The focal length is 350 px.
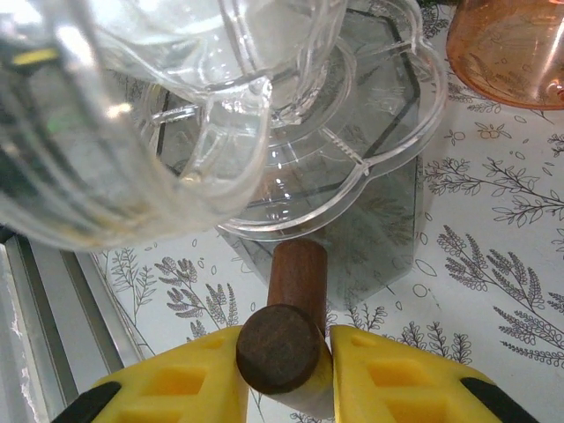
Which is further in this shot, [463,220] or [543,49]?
[543,49]

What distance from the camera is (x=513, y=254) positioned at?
5.95 inches

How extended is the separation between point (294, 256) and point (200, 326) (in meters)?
0.11

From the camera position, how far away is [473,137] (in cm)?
18.4

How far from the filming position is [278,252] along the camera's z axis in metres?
0.10

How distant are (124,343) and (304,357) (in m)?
0.16

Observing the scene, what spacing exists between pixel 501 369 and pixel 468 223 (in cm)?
6.4

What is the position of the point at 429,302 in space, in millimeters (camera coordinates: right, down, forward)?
(65, 41, 153)

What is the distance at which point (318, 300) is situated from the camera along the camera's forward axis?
0.303ft

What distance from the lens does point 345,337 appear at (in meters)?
0.08

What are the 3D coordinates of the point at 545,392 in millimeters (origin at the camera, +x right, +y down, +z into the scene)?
(96, 67, 126)

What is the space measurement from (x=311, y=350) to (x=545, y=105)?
7.23 inches

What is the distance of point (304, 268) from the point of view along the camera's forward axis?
9.6cm

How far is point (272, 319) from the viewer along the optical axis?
78mm

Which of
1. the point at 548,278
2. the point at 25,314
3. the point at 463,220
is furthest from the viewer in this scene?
the point at 25,314

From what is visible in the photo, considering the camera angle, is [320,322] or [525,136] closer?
[320,322]

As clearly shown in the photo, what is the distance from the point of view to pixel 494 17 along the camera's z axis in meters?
0.22
